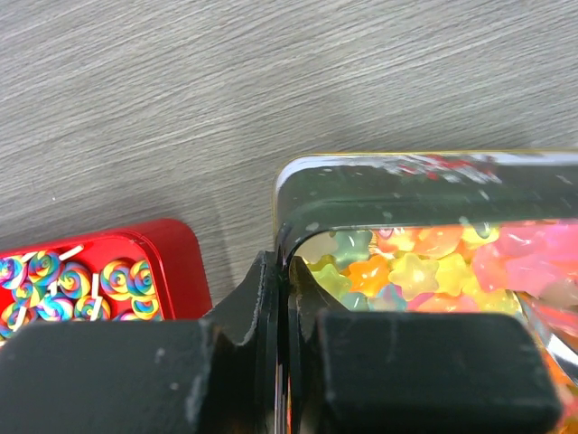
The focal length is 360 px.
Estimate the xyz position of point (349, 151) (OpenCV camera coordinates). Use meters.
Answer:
(0.037, -0.042, 0.219)

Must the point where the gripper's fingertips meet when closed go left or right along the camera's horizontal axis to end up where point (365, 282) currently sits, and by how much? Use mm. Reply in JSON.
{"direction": "right", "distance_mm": 38}

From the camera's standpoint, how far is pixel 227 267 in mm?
236

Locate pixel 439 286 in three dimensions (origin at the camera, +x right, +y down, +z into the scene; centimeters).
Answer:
(7.0, 3.2, 16.6)

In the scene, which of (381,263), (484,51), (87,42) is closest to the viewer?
(381,263)

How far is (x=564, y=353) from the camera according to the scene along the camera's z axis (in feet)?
0.66

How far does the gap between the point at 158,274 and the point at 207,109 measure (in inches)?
4.27

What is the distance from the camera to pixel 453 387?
0.03 metres

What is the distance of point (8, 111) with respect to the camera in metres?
0.24

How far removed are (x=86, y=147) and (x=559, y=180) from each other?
0.27m

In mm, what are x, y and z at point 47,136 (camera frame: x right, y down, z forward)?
(-166, -57, 240)

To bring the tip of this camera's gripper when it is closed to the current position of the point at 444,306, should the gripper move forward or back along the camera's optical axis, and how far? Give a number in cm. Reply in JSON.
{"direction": "forward", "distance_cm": 2.4}

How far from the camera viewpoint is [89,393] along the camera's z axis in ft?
0.10

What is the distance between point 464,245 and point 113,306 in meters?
0.22

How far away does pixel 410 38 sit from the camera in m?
0.21

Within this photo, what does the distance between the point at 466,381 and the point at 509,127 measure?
0.723 feet

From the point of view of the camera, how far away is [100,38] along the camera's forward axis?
0.23m

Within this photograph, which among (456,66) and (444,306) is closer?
(444,306)

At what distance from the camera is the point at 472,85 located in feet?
0.68

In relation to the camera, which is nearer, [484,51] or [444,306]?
[444,306]

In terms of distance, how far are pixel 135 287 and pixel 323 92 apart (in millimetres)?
172

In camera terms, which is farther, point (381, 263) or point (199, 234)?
point (199, 234)

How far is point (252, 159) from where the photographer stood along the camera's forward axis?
0.742 ft

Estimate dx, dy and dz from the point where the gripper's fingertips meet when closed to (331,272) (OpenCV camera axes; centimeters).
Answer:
(2.2, 0.6, 1.2)

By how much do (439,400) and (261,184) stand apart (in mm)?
203

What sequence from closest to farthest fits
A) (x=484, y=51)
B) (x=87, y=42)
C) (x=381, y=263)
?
1. (x=381, y=263)
2. (x=484, y=51)
3. (x=87, y=42)

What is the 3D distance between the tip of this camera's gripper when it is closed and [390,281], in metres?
0.05
